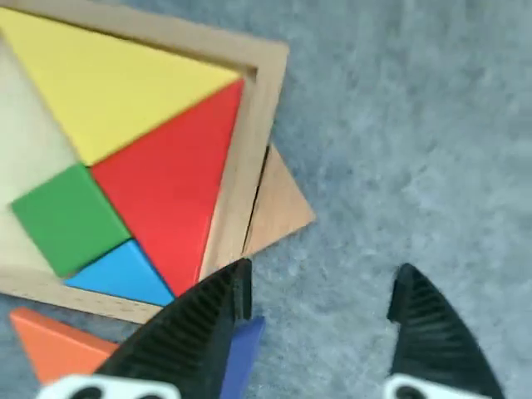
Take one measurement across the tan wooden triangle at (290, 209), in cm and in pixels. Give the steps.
True span ≈ 2.3 cm
Endpoints: (256, 200), (314, 215)
Apparent span = √((314 - 256)² + (215 - 200)²) = 60 px
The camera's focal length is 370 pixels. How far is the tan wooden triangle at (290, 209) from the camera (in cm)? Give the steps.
Depth = focal length × true span / apparent span = 370 × 2.3 / 60 = 14.2 cm
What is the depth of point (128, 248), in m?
0.148
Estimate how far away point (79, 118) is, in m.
0.141
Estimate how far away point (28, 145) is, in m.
0.149
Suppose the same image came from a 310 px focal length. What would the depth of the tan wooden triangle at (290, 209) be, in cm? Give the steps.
Depth = focal length × true span / apparent span = 310 × 2.3 / 60 = 11.9 cm
